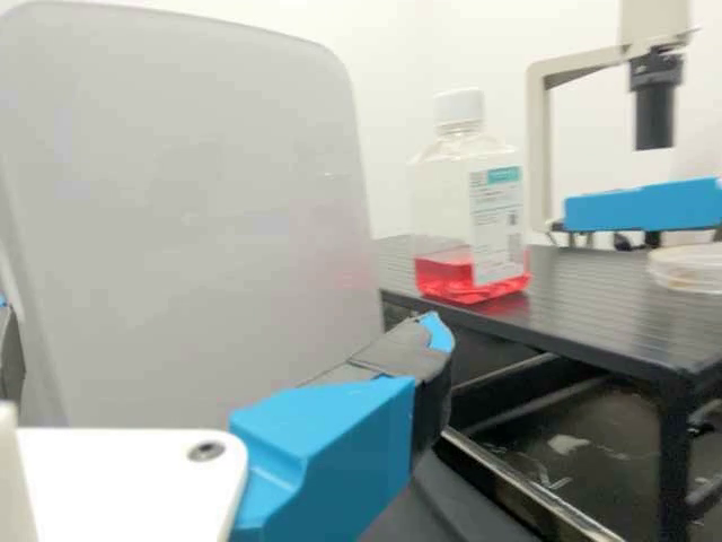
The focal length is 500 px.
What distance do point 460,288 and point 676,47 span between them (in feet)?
1.451

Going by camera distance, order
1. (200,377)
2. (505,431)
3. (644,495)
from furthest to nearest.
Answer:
(505,431)
(644,495)
(200,377)

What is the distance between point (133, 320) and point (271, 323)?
0.096 m

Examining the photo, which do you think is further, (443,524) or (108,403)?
(443,524)

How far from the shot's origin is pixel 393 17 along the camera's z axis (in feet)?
3.946

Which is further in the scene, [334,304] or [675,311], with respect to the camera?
[334,304]

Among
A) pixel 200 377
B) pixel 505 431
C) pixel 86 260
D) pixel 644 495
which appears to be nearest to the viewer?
pixel 86 260

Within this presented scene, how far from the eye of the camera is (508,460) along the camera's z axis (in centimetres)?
44.9

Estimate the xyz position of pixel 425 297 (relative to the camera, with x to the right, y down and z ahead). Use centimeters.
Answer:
(5.7, 2.1, 42.3)

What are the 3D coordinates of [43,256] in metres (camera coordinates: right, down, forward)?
(-0.154, -0.008, 0.250)

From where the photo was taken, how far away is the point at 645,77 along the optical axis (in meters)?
0.598

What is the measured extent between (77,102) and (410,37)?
111.3cm

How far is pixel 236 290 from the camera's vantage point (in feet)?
1.083

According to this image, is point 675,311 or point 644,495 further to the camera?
point 644,495

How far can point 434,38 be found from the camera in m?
1.233

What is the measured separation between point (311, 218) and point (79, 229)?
0.162 metres

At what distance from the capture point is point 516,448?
18.30 inches

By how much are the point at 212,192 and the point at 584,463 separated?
373 mm

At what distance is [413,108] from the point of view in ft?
4.118

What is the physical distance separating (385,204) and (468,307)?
91.6cm

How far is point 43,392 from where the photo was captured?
270 millimetres

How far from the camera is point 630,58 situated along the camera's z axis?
622mm

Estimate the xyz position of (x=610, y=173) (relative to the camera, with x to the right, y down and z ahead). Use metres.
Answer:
(0.436, -0.173, 0.882)
